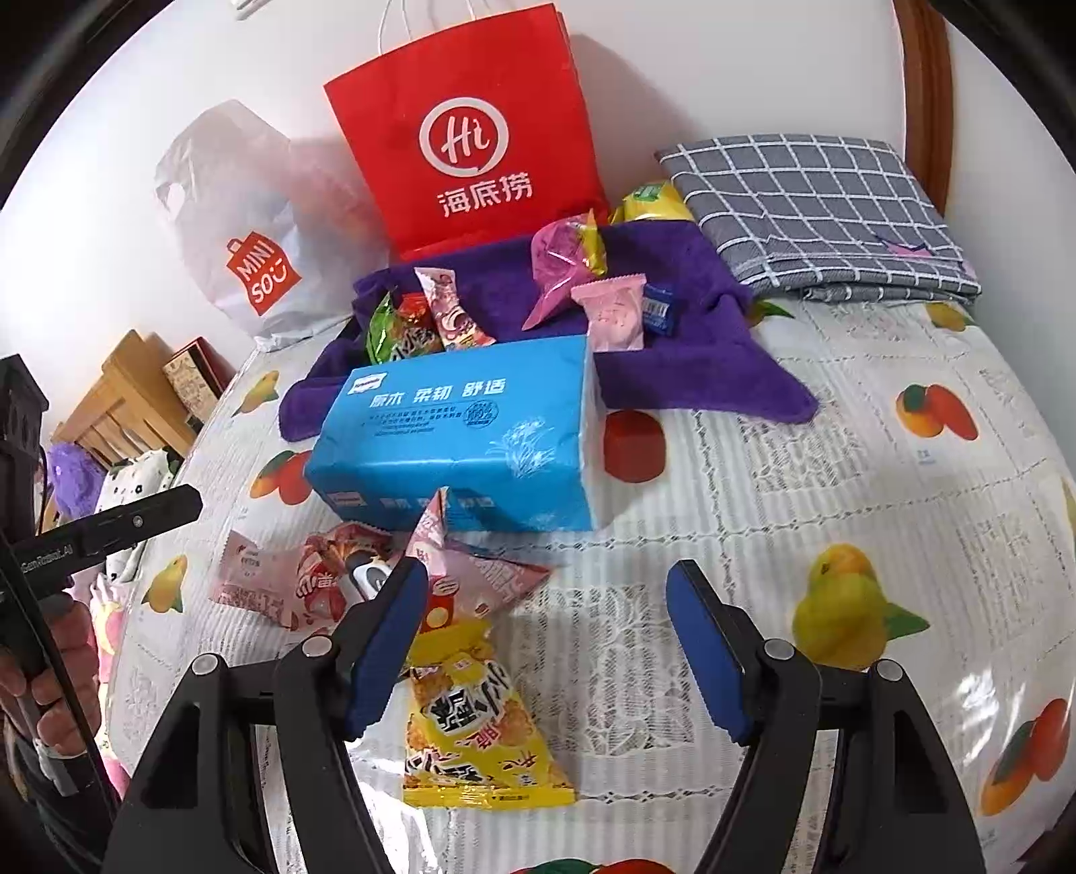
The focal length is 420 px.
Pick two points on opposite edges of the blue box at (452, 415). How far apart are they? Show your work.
True size ≈ 9.8 cm
Edges: (451, 351), (454, 529)
Apparent size = √((454 − 451)² + (529 − 351)²) = 178 px
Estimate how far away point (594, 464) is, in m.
0.200
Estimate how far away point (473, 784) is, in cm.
12.2
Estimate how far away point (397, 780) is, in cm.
14.0
